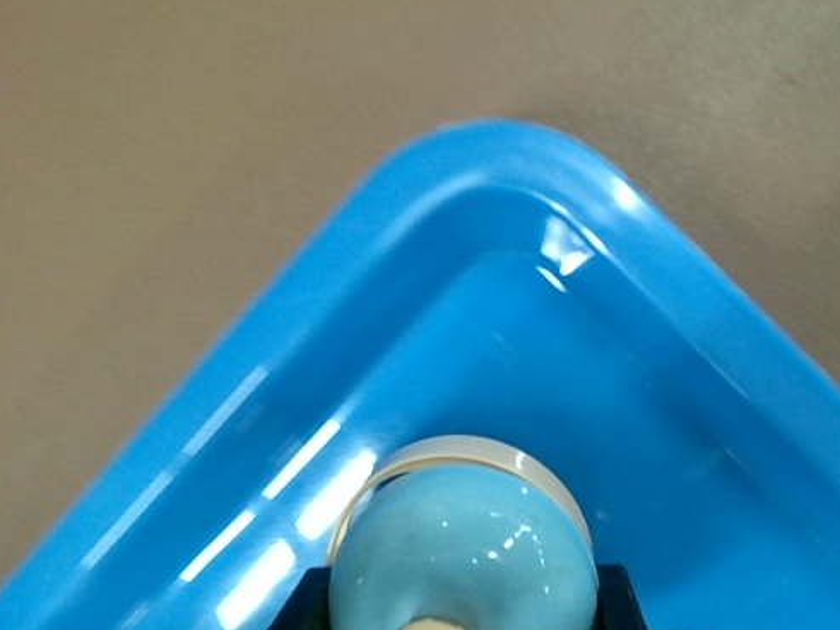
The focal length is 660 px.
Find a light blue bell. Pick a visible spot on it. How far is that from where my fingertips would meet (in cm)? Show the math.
Where the fingertips would meet: pixel (464, 595), depth ~ 16.4 cm
Light blue bell: pixel (461, 600), depth ~ 12.4 cm
Ahead = object depth - fingertip depth = 12.4 - 16.4 = -4.0 cm
Right of the fingertips ~ 0.2 cm
Down from the fingertips ~ -1.4 cm
Total distance = sqrt(ahead**2 + right**2 + down**2) = sqrt((-4.0)**2 + 0.2**2 + (-1.4)**2) = 4.2 cm
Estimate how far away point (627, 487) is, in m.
0.17
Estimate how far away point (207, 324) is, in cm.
18.1
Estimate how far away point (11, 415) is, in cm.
19.1
